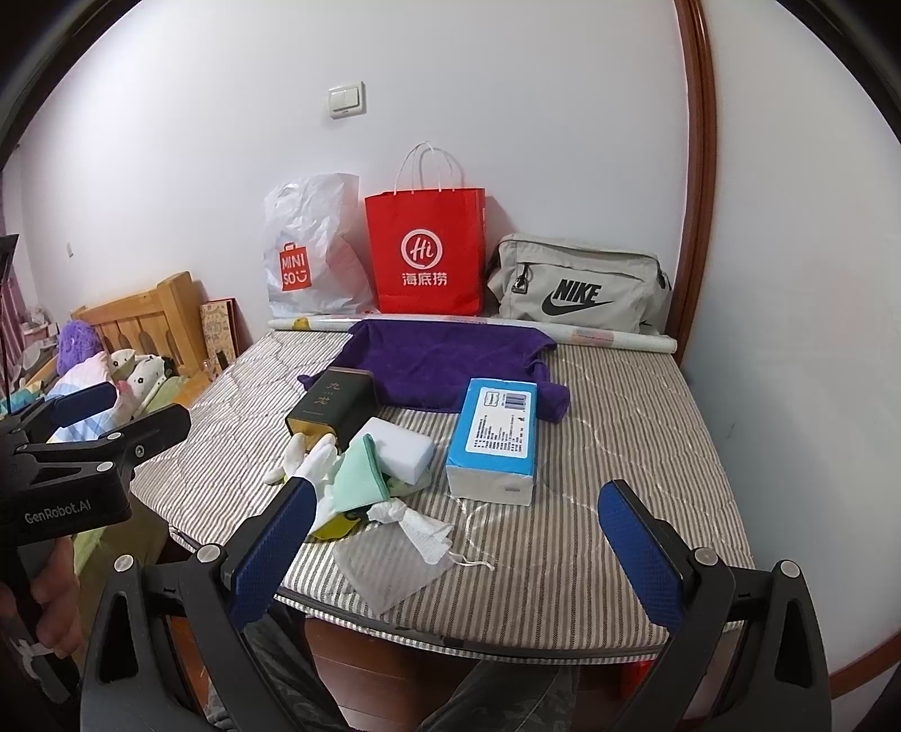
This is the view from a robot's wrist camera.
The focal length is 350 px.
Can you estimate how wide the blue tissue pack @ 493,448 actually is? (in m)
That'd be about 0.090 m.
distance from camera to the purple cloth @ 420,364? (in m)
The purple cloth @ 420,364 sits about 0.592 m away.
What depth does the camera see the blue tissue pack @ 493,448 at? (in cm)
About 35.6 cm.
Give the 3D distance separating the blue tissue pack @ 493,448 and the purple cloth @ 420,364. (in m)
Just about 0.275 m.
